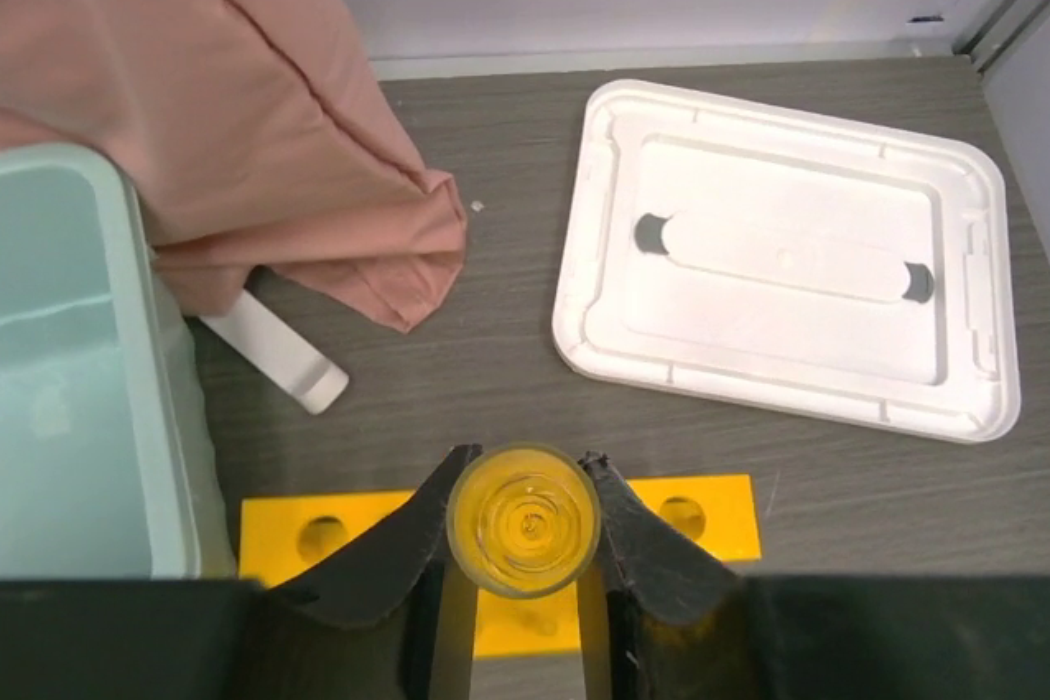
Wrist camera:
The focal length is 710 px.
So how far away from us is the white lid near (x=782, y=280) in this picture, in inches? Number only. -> 18.3
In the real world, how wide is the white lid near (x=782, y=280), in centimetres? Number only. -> 29.7
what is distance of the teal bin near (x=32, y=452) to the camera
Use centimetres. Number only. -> 39.0
